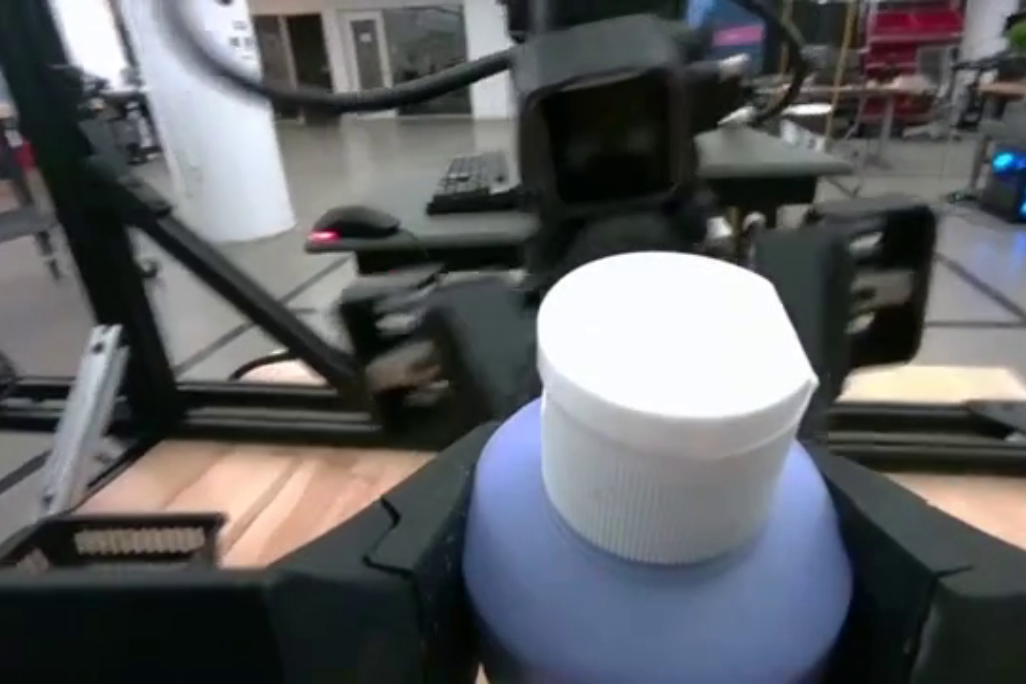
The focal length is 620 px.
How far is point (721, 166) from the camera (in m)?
0.874
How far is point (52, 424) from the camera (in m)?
0.547
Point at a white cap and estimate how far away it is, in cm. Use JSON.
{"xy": [677, 377], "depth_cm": 5.9}
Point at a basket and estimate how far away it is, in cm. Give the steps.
Pixel: (69, 542)
Edge pixels: (2, 545), (214, 539)
Size in the image = √((214 - 2)² + (545 - 539)²) = 212 px
Physical size ≈ 11.4 cm
Distance from the camera = focal length · physical size / size in the image = 620 · 11.4 / 212 = 33.3 cm
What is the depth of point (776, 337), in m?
0.064
